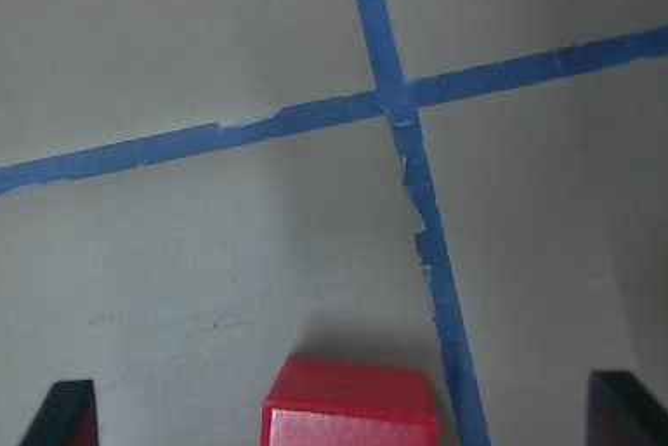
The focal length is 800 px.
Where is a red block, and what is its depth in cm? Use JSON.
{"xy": [347, 431], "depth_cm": 22.3}
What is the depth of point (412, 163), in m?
0.275
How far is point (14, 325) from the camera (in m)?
0.288
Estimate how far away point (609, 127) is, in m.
0.269
